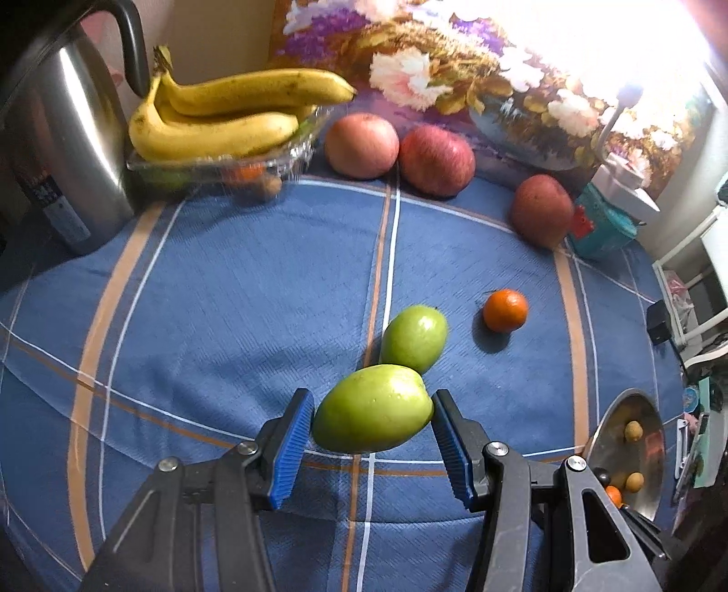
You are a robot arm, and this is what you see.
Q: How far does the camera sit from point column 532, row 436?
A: 181 millimetres or so.
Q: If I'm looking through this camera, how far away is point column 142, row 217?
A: Its depth is about 191 millimetres.
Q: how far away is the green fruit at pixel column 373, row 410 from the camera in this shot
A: 99 millimetres, roughly.
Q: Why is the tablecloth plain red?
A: It isn't; it's blue with stripes.
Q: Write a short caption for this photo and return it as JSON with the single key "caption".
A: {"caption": "A gripper holds a piece of fruit over a table set with more fruit"}
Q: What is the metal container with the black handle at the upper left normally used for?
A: It is normally used for holding and pouring liquids, such as hot water.
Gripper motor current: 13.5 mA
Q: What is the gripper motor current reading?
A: 13.5 mA
